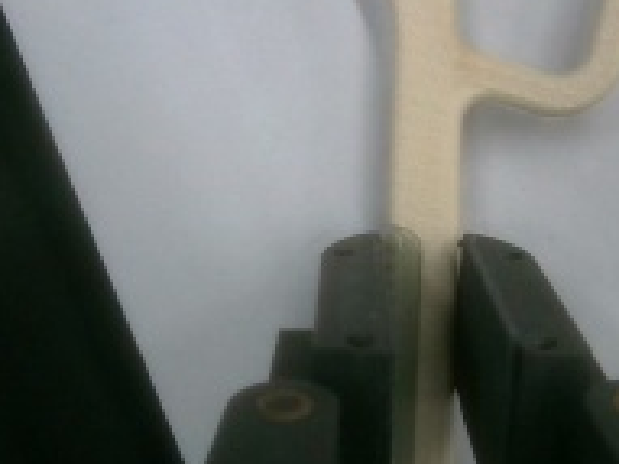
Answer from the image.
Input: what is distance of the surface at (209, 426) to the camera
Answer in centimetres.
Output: 11.6
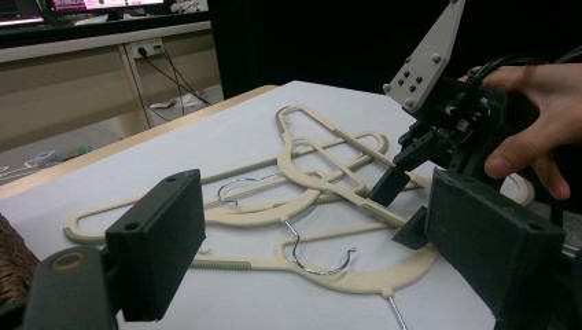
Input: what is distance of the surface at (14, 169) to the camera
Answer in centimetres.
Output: 160.1
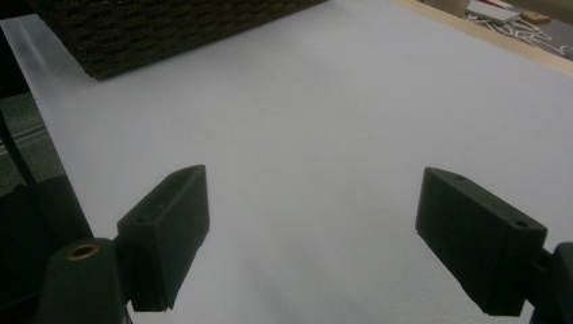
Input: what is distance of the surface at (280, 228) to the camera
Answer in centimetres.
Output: 20.9
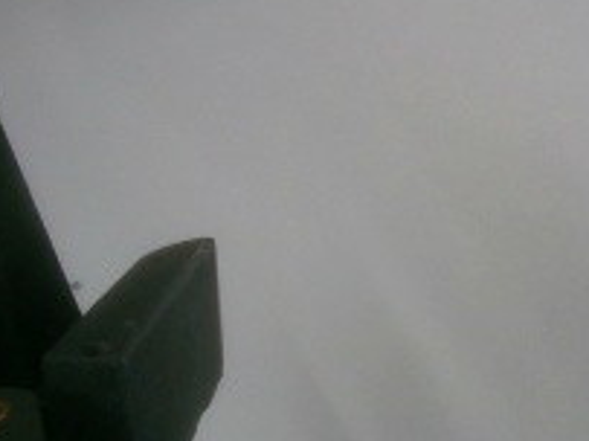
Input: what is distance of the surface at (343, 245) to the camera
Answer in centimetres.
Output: 21.8
